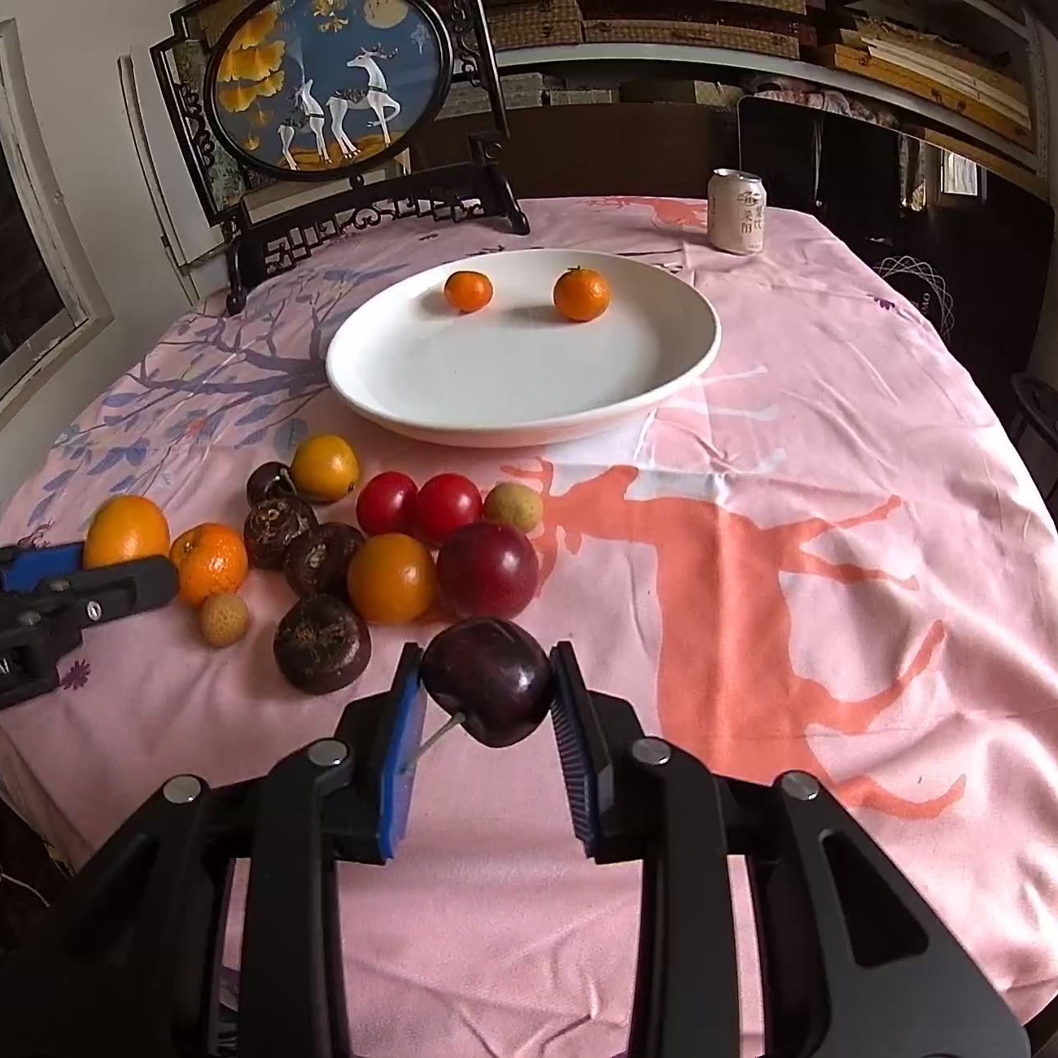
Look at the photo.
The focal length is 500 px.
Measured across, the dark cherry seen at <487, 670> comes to 30 millimeters.
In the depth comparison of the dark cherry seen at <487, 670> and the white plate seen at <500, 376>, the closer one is the dark cherry.
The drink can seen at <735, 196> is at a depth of 381 millimeters.
